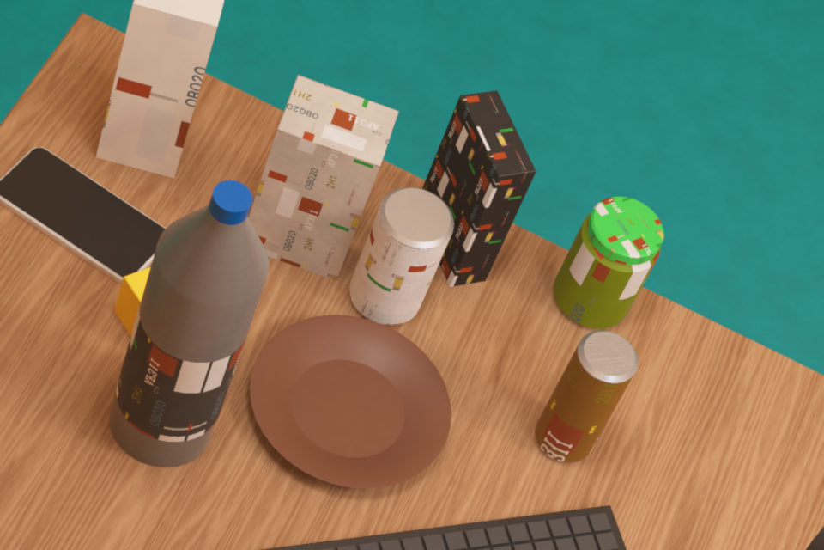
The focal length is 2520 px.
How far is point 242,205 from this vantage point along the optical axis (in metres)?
1.87

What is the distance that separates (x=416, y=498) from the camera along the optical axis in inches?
83.98

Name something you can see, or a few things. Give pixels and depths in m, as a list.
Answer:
- phone (80, 214): 2.211 m
- can (585, 396): 2.112 m

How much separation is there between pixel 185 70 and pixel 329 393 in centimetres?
30.3

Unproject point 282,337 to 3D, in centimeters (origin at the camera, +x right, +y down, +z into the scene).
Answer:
(-11.2, 5.4, 217.7)

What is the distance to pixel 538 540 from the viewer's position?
2121mm

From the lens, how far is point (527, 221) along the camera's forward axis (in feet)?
11.17

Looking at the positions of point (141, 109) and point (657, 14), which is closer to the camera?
point (141, 109)

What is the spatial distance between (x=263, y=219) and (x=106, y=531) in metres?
0.33

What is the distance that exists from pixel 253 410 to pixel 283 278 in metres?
0.16

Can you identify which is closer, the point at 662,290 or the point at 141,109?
the point at 141,109

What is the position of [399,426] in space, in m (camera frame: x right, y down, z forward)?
(-0.011, 0.130, 2.167)

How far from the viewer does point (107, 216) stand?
2217mm

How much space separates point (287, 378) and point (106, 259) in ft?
0.62

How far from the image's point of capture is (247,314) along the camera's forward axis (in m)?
1.94

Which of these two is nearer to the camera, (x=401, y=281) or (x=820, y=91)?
(x=401, y=281)

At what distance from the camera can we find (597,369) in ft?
6.86

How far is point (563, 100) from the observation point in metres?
3.55
